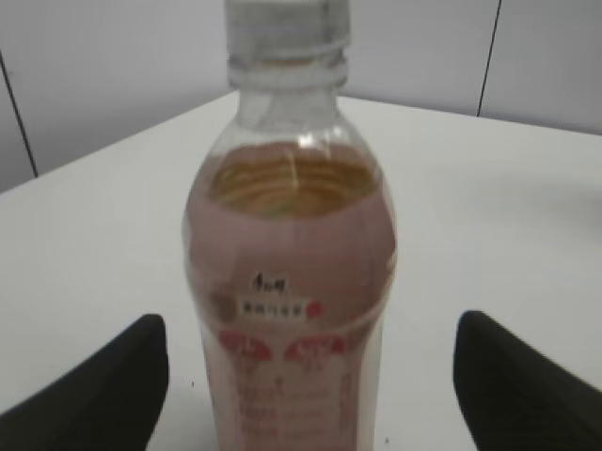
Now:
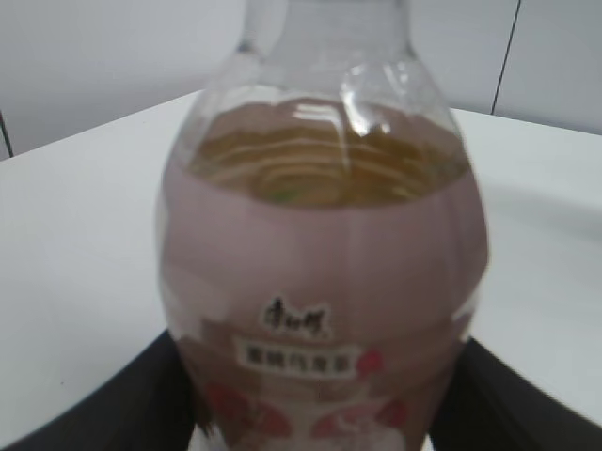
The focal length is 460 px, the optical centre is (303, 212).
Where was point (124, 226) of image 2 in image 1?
[140, 232]
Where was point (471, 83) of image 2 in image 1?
[457, 88]
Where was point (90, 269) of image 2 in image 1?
[113, 268]
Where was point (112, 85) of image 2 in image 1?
[125, 105]
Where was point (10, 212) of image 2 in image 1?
[44, 223]
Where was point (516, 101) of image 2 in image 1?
[500, 103]
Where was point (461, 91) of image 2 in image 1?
[447, 96]
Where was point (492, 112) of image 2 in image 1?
[478, 114]
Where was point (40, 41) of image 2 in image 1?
[60, 69]
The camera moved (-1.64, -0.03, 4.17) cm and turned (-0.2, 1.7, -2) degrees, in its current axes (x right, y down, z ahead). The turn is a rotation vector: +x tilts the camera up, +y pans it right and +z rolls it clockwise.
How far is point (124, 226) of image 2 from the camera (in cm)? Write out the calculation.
In image 1: (140, 232)
Lens distortion: small
Without the rotation = (140, 232) rotated by (0.2, -1.7, 2) degrees = (124, 225)
Shift in y = 225 - 226 = -1 px, too small to triangulate
Depth by eye ≈ 26.8 cm
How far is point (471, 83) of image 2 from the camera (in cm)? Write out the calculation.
In image 1: (457, 88)
Lens distortion: small
Without the rotation = (457, 88) rotated by (0.2, -1.7, 2) degrees = (446, 93)
Shift in x = 446 - 471 = -25 px
Pixels from centre = 446 - 303 = 143 px
Depth = (focal length × move right - pixels from centre × move ahead) / shift = (460 × (-1.64) - 143 × 4.17) / (-25) = (-754.4 - 596.31) / (-25) = -1350.71 / (-25) = 54.0 cm
